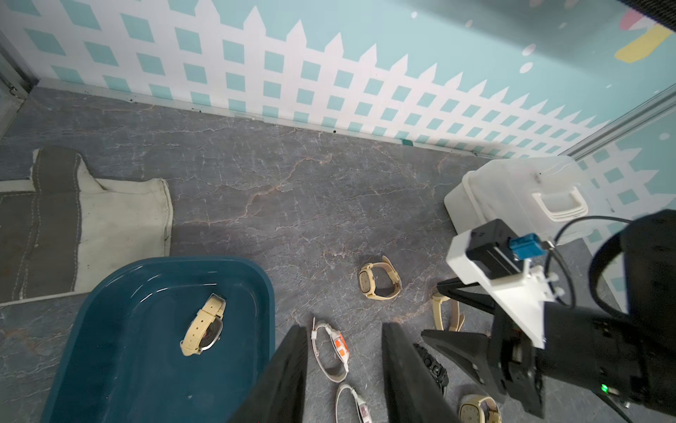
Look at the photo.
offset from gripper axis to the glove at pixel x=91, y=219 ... left by 11.8 inches / down by 2.1 inches
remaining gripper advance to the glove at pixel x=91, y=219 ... 7.2 inches
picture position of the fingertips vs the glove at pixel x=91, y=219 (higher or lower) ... lower
